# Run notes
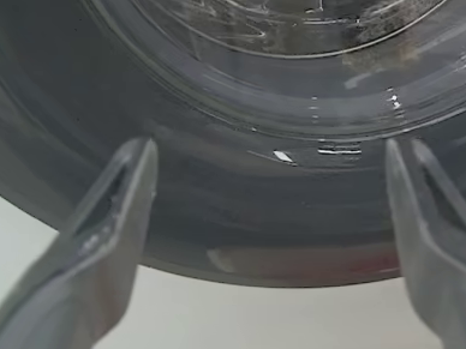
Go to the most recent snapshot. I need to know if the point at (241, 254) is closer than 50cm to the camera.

yes

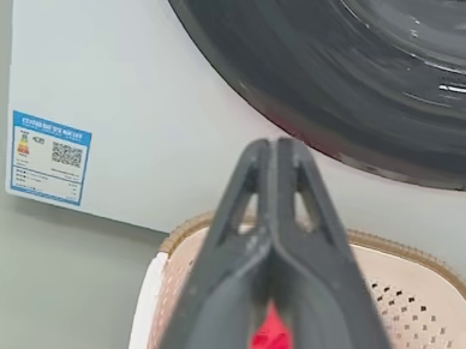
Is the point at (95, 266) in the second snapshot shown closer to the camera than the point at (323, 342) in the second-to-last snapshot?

no

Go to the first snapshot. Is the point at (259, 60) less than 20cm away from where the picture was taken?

no

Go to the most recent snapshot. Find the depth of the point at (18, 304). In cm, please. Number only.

54.8

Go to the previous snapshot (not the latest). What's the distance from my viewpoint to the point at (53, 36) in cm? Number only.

29.7

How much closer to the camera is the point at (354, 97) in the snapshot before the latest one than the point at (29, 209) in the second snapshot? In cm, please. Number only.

25.5

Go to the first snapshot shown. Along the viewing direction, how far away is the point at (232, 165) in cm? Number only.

35.3

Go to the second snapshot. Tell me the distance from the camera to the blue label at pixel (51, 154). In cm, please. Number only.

56.8

